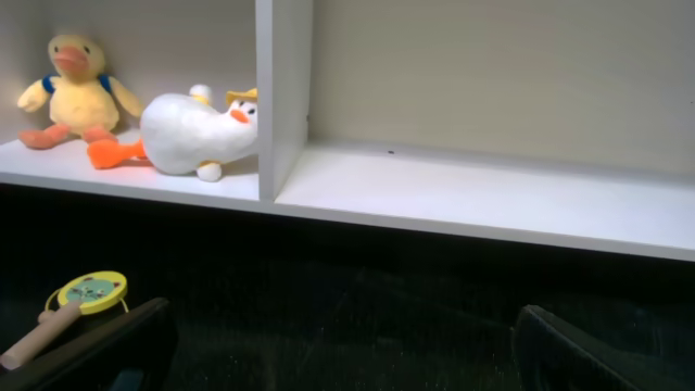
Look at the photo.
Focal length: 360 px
Prompt: What is the fingertip distance to the yellow duck plush @ (75, 92)? Tell me briefly.
Response: Straight-line range from the fingertips to the yellow duck plush @ (75, 92): 43.0 centimeters.

